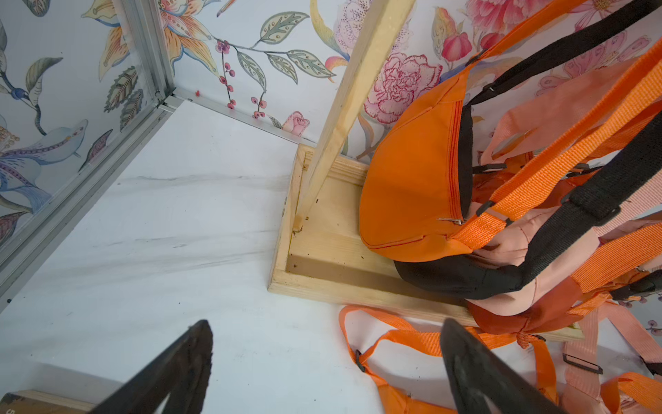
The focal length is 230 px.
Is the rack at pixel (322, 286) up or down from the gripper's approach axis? Down
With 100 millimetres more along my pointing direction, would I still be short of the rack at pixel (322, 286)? Yes
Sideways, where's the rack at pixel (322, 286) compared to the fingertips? Left: 7 millimetres
